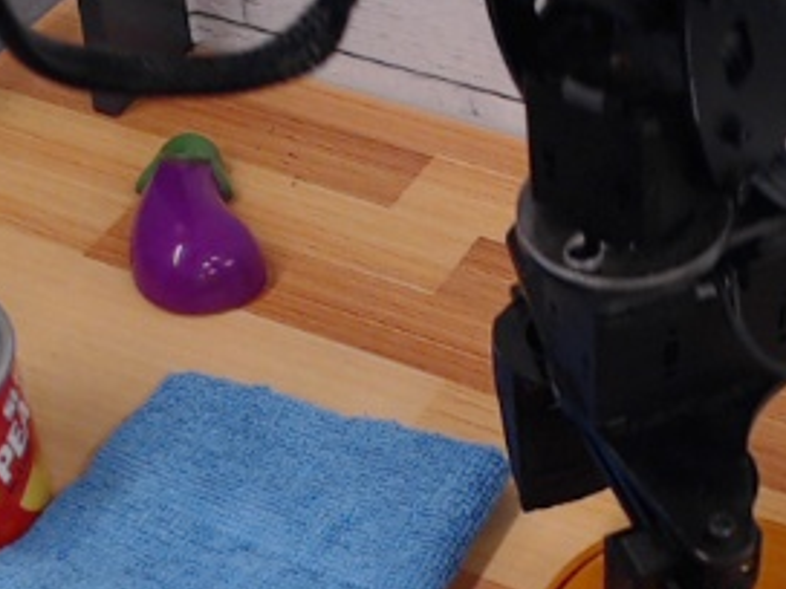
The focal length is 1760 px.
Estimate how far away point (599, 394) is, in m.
0.340
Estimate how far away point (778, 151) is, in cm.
31.6
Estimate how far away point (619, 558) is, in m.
0.348
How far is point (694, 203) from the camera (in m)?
0.316
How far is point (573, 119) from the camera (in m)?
0.302
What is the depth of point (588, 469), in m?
0.419
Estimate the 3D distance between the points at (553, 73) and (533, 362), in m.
0.100
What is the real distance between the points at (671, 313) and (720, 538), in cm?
4.3
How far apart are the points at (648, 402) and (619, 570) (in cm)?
3.4
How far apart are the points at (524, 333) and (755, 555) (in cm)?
7.4
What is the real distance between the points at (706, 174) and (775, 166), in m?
0.030
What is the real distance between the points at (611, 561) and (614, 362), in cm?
4.5
